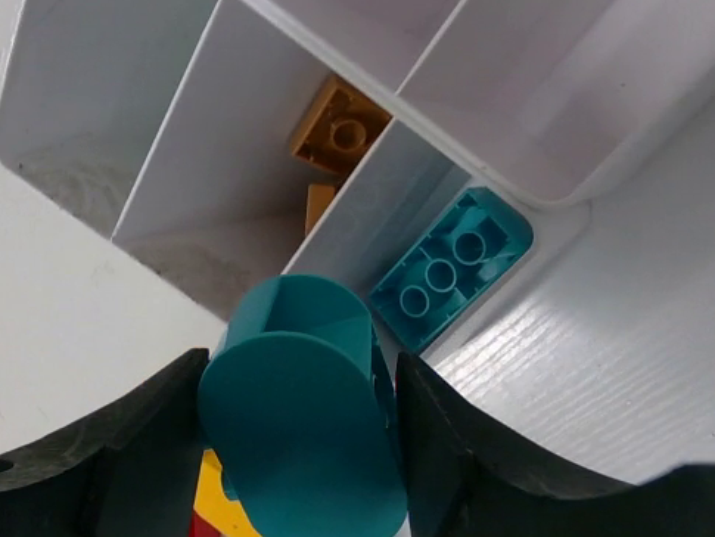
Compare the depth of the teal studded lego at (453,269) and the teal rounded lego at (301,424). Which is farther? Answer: teal studded lego
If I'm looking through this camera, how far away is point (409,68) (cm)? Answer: 17.1
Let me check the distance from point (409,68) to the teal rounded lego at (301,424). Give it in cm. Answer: 10.7
